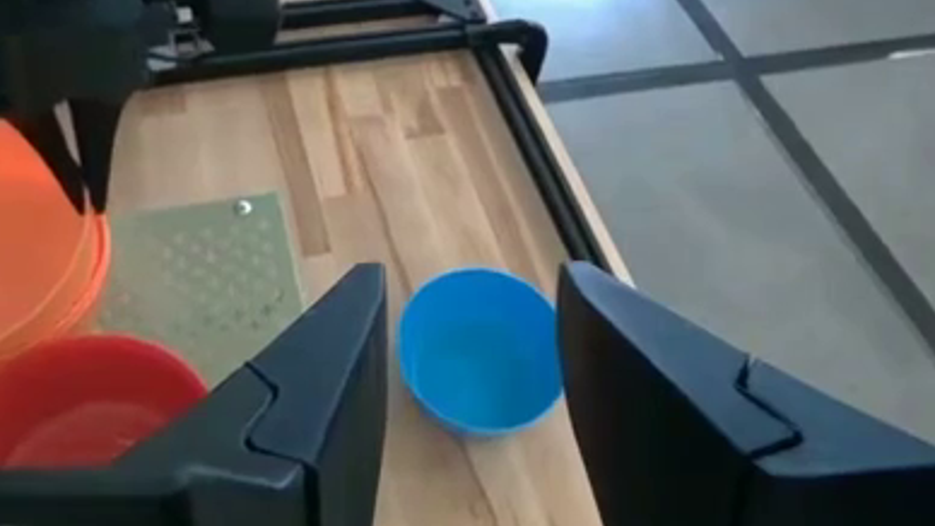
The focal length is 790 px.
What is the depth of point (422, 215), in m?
0.65
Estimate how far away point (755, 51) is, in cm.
222.2
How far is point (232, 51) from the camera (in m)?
0.35
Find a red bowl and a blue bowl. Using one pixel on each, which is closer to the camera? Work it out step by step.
Red bowl: at (90, 392), depth ≈ 36.5 cm
Blue bowl: at (475, 324), depth ≈ 58.3 cm
Compare the depths: 36.5 < 58.3
Closer to the camera: red bowl
